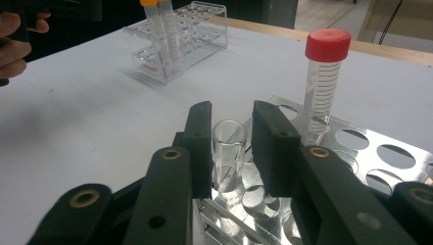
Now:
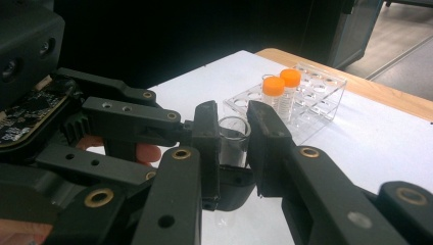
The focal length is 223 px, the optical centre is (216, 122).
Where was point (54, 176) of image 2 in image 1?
out of view
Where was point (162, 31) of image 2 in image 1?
hidden
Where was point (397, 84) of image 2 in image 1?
hidden
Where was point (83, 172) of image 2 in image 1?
out of view
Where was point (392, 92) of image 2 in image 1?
[279, 29]
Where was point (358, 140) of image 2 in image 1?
[241, 55]
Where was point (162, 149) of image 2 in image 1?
[77, 83]
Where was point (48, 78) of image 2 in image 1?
out of view
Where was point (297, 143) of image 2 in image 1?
[192, 62]
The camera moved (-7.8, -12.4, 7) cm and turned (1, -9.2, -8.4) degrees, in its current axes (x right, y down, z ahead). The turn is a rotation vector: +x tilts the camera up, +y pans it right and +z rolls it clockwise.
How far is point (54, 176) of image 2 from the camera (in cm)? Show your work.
Match in image 1: out of view, so can't triangulate
Estimated depth ≈ 8.1 cm
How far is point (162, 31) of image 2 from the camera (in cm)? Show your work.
Match in image 1: hidden, so can't triangulate
Estimated depth ≈ 95.1 cm
